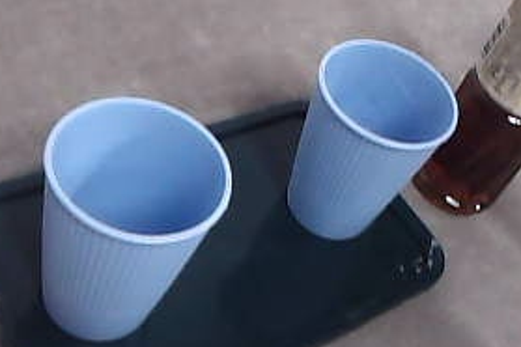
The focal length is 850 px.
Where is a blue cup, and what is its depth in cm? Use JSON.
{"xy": [137, 172], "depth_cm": 42.6}
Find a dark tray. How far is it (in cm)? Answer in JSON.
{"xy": [266, 290], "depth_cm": 49.2}
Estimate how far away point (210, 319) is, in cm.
46.5
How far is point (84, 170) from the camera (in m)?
0.408
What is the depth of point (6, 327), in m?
0.421
